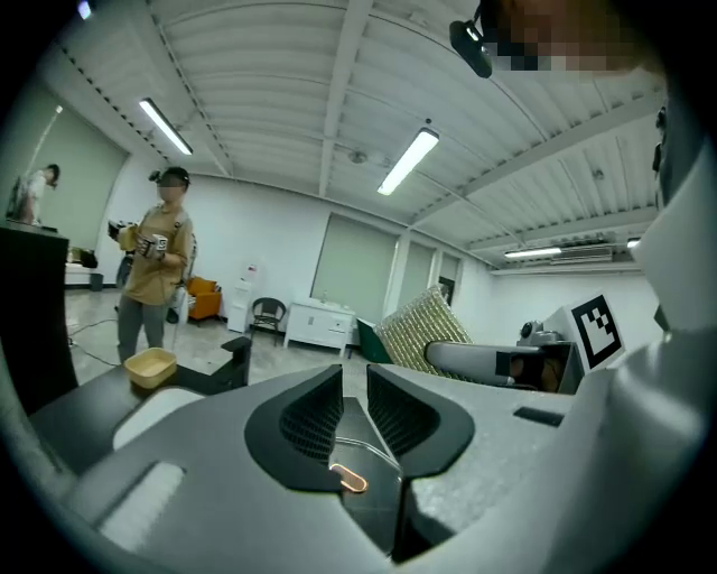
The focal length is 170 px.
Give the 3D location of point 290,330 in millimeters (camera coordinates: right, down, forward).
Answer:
(-1071, 775, 2575)

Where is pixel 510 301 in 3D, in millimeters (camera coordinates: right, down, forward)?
(4142, 503, 3620)

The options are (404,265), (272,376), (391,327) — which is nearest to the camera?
(391,327)

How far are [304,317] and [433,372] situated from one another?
2714 mm

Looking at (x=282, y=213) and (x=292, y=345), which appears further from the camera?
(x=282, y=213)

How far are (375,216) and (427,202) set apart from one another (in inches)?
44.50

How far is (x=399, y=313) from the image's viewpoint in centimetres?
18.6

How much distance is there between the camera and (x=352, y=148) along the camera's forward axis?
175.3cm

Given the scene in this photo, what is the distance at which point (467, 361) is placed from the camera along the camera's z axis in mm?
119

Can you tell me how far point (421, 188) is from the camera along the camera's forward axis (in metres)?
2.429

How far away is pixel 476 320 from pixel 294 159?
5334 mm

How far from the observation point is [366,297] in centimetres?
348.5

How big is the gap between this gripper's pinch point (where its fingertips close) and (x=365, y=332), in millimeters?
2868

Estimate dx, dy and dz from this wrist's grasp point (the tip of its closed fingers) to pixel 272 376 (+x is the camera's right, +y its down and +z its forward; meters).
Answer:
(-0.976, 1.028, 1.571)

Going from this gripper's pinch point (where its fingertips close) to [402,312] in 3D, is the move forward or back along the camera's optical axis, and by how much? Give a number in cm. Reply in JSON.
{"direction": "forward", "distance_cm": 7.5}

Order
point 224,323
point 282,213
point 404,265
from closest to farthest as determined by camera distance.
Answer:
1. point 224,323
2. point 282,213
3. point 404,265

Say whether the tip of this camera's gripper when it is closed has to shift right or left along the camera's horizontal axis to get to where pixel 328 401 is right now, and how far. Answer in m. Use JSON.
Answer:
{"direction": "left", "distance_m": 0.025}

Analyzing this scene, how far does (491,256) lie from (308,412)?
5284mm

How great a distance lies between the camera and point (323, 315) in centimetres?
272.9

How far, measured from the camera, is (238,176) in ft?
8.445

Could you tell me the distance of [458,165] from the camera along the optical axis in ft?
5.487

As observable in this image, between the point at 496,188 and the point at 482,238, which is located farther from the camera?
the point at 482,238

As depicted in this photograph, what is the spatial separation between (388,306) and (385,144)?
2.833 metres

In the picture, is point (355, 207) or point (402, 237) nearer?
point (355, 207)

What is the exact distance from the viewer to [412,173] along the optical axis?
2115 millimetres

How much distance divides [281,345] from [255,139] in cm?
323.1

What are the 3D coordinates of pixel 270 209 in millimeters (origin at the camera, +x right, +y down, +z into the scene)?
(-1686, -1436, 2939)
